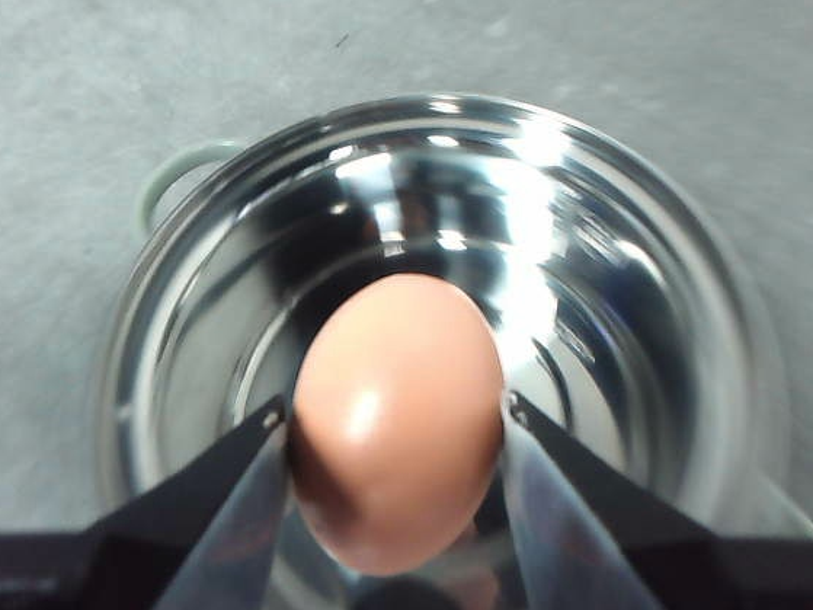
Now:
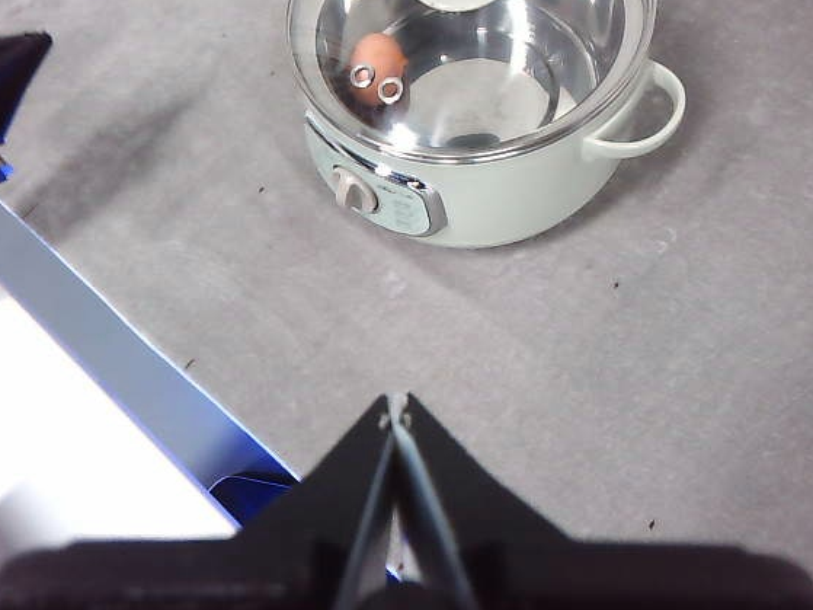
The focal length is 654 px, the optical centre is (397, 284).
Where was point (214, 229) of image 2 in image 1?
hidden
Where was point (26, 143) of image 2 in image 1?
out of view
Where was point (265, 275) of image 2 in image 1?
out of view
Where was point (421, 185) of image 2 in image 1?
out of view
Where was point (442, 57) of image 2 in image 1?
hidden
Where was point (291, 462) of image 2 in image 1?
out of view
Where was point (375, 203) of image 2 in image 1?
out of view
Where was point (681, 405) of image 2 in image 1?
out of view
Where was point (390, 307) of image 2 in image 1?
out of view
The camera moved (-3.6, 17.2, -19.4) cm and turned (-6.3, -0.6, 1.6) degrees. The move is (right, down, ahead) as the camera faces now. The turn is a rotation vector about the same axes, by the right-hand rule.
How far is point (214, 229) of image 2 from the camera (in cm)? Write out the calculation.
Match in image 1: hidden, so can't triangulate
Depth ≈ 55.1 cm
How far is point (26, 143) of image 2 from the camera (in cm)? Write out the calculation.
Match in image 1: out of view, so can't triangulate
Depth ≈ 61.2 cm
